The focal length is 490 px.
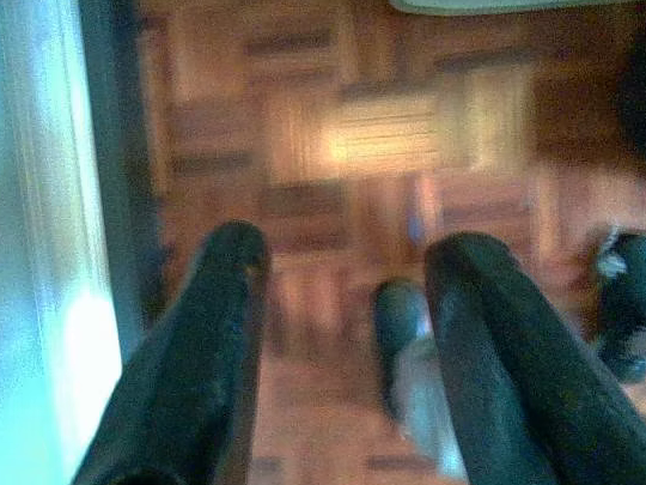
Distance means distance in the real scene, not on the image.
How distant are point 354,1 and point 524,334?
2.117ft

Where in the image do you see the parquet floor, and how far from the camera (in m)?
(383, 141), 0.649 m

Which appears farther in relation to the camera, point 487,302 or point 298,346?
point 298,346

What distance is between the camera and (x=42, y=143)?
58.1 cm

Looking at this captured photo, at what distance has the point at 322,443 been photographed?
0.706m

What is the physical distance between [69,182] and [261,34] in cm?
31.3

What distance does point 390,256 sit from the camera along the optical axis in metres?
0.665

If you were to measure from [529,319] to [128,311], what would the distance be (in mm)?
659

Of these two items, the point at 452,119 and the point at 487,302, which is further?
the point at 452,119

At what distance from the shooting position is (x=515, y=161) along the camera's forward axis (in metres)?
0.636

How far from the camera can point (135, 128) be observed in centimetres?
67.8

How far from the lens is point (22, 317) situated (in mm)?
574

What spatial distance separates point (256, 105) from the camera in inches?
25.94

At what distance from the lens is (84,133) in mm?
594

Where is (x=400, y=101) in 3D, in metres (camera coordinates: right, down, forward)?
(0.102, -0.187, 0.641)

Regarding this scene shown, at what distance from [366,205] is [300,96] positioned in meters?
0.172

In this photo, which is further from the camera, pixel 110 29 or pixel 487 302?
pixel 110 29

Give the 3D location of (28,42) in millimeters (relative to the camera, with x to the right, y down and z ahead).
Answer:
(-358, -242, 573)
